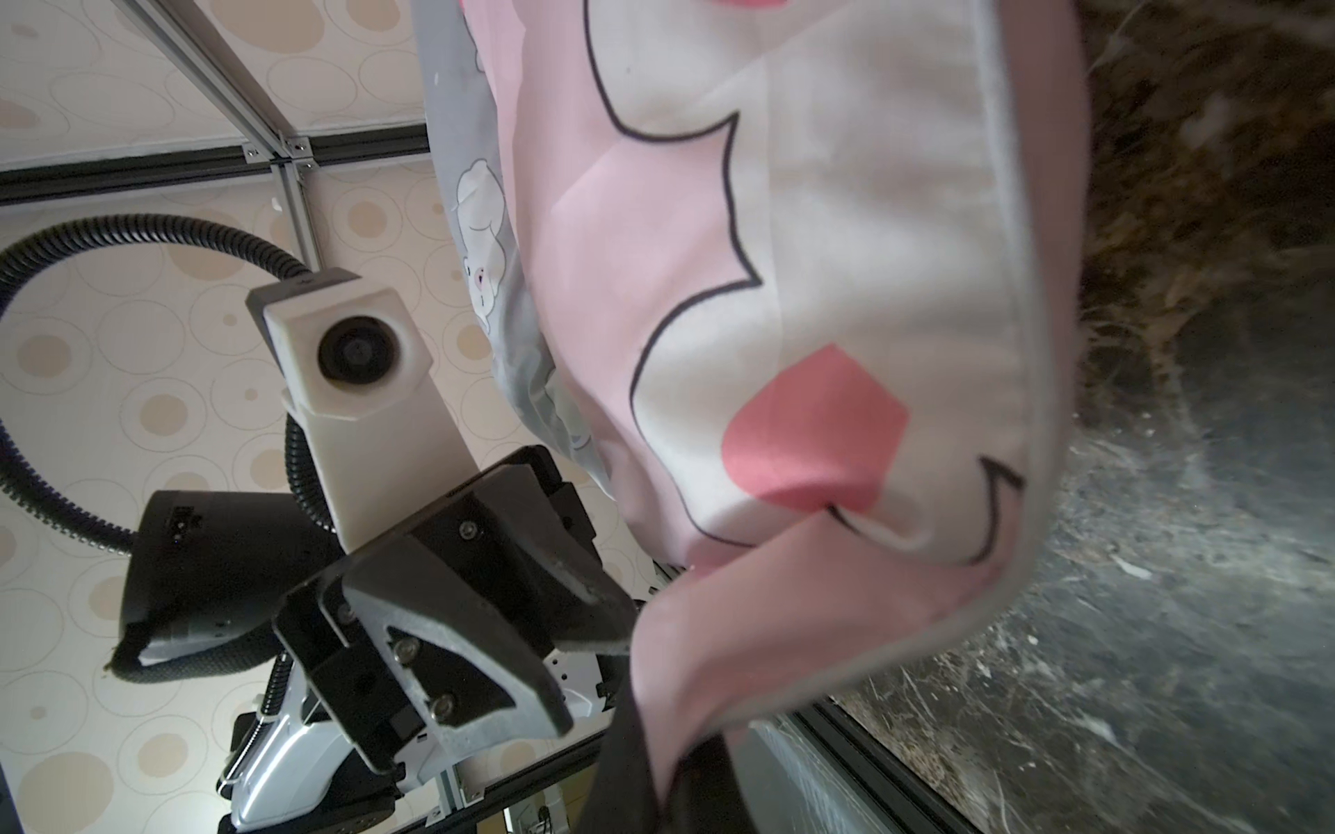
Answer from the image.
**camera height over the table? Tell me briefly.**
The lens's height over the table is 5.8 in.

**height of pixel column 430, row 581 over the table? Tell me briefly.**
Relative to the table, the height of pixel column 430, row 581 is 7.2 in.

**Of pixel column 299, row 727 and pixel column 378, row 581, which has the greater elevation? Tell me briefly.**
Of pixel column 299, row 727 and pixel column 378, row 581, pixel column 299, row 727 is higher.

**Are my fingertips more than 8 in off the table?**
no

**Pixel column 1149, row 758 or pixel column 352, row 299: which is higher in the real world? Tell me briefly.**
Of pixel column 1149, row 758 and pixel column 352, row 299, pixel column 352, row 299 is higher.

